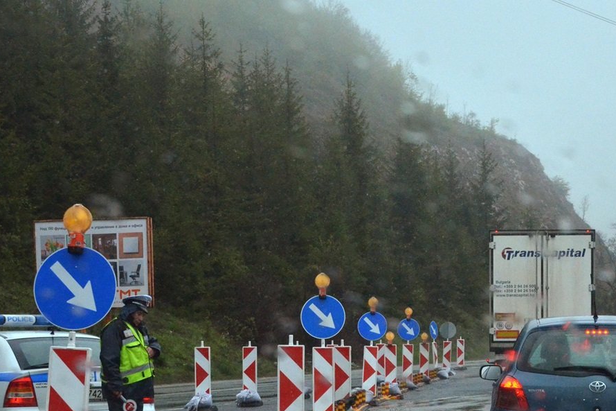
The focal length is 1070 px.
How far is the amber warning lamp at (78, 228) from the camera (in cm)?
810.2
